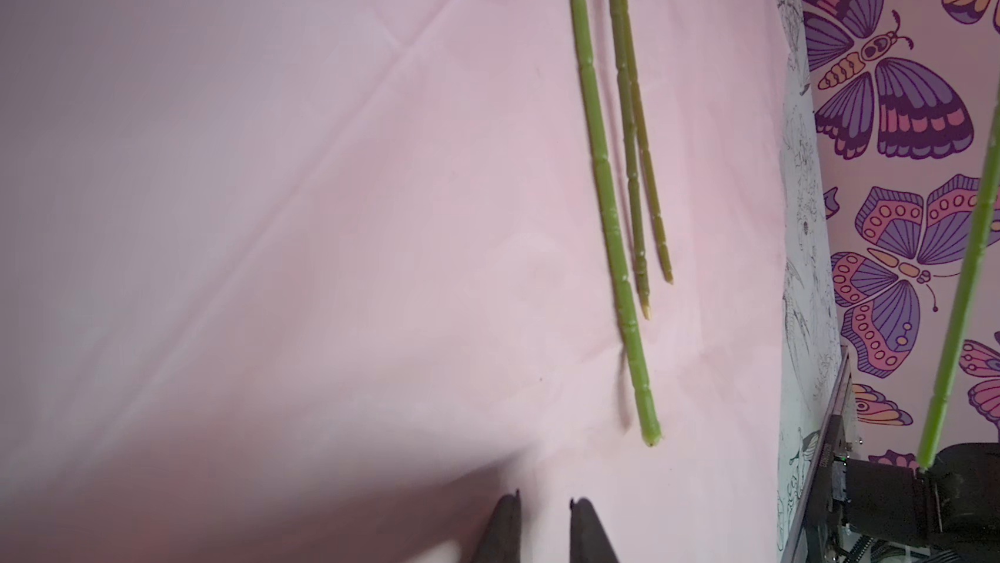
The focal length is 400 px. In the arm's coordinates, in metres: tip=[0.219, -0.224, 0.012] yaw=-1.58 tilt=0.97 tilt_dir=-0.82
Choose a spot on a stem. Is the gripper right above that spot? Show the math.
Stem: pixel (597, 137)
Where the gripper would land: (521, 518)
Error right in the picture ≈ 0.025 m
Error up in the picture ≈ 0.100 m
Picture right, in the arm's axes = (cos(yaw), sin(yaw)) = (cos(-1.58), sin(-1.58)) = (-0.009, -1.000)
Picture up, in the arm's axes = (-sin(yaw), cos(yaw)) = (1.000, -0.009)
Move = error right * picture right + error up * picture up = 0.025 * (-0.009, -1.000) + 0.100 * (1.000, -0.009) = (0.100, -0.026) m
Goal = tip + move = (0.219, -0.224) + (0.100, -0.026) = (0.319, -0.250) m
Distance to move = sqrt(0.100^2 + (-0.026)^2) = 0.103 m
Lined up (within 0.02 m)? 0.103 >= 0.02, so no
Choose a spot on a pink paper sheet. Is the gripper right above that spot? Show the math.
Pink paper sheet: pixel (311, 339)
Where the gripper would land: (521, 518)
Error right in the picture ≈ -0.050 m
Error up in the picture ≈ 0.040 m
Picture right, in the arm's axes = (cos(yaw), sin(yaw)) = (cos(-1.58), sin(-1.58)) = (-0.009, -1.000)
Picture up, in the arm's axes = (-sin(yaw), cos(yaw)) = (1.000, -0.009)
Move = error right * picture right + error up * picture up = -0.050 * (-0.009, -1.000) + 0.040 * (1.000, -0.009) = (0.040, 0.050) m
Goal = tip + move = (0.219, -0.224) + (0.040, 0.050) = (0.259, -0.174) m
Distance to move = sqrt(0.040^2 + 0.050^2) = 0.064 m
Lined up (within 0.02 m)? 0.064 >= 0.02, so no
